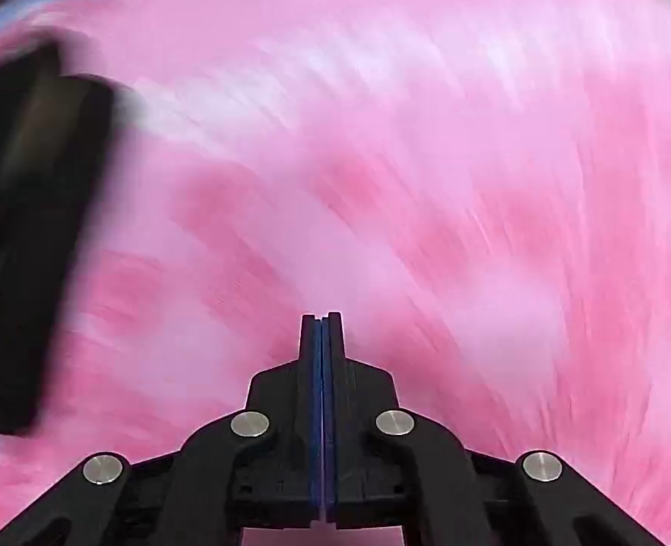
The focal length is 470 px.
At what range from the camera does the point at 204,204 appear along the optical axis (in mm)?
185

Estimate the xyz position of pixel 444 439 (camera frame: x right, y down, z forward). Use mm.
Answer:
(20, 31, 81)

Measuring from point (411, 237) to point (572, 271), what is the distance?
58 millimetres

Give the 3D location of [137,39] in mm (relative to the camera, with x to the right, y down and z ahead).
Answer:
(-146, -167, 291)

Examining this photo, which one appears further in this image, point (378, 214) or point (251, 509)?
point (378, 214)

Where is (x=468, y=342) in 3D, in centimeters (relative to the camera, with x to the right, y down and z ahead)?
(4.0, 2.2, 13.8)

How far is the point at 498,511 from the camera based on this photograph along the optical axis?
0.234 ft

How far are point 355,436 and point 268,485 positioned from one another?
0.02 metres

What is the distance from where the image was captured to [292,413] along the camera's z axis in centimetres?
9.4

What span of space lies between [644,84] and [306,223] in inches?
7.47

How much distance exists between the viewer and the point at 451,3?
9.83 inches

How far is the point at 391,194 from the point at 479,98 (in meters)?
0.07

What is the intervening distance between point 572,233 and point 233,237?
0.409 ft

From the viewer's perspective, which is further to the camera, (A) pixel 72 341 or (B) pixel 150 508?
(A) pixel 72 341

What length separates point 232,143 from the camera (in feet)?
0.67

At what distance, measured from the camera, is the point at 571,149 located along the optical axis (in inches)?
6.86

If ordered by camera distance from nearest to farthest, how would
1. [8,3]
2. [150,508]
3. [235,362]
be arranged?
[150,508]
[235,362]
[8,3]

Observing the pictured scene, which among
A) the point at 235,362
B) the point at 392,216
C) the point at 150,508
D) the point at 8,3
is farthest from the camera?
the point at 8,3

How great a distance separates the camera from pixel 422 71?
0.698ft

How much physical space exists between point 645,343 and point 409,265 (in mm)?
84

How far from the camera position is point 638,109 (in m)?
0.18

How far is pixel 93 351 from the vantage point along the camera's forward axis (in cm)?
15.6

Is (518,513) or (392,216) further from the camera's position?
(392,216)
